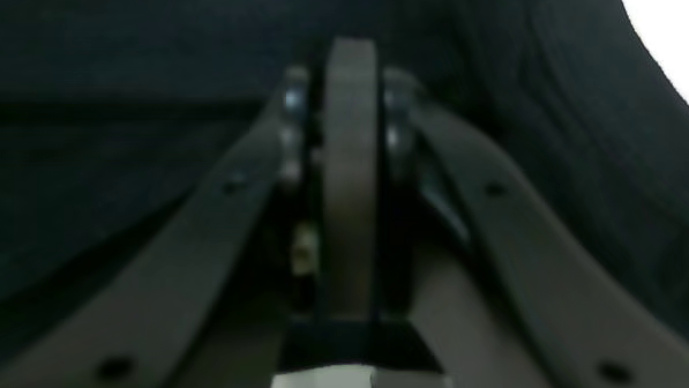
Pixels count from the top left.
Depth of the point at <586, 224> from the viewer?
about 15.0 cm
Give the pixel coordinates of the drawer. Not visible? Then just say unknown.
unknown
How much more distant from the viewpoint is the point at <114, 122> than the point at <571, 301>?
about 10.9 cm
